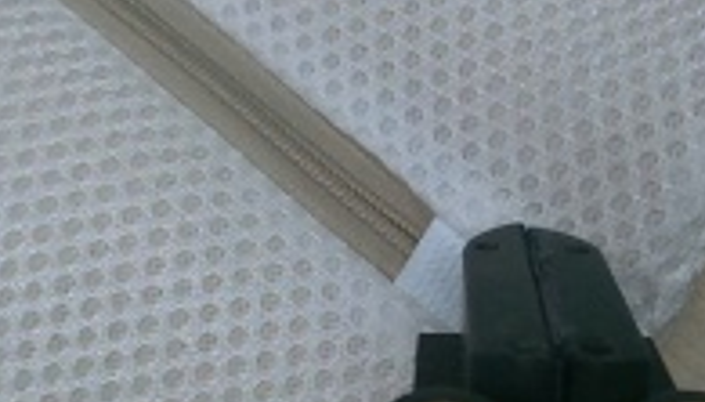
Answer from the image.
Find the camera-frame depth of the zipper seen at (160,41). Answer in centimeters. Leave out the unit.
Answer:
13.4
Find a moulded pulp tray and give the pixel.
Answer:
not in view
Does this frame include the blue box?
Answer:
nope
